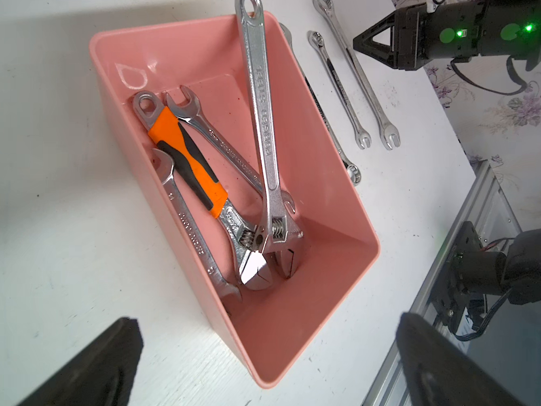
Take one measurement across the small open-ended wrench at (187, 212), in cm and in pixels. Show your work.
Physical span ≈ 13.8 cm
Endpoints: (155, 149), (229, 294)
Span in pixels = √((229 − 155)² + (294 − 149)²) = 163 px
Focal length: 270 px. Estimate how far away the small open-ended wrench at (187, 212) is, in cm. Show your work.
Depth = focal length × physical span / span in pixels = 270 × 13.8 / 163 = 22.9 cm
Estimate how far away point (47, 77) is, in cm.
21.2
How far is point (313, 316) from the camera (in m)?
0.211
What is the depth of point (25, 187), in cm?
19.2
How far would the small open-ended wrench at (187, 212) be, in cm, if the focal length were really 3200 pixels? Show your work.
Depth = focal length × physical span / span in pixels = 3200 × 13.8 / 163 = 270.9 cm
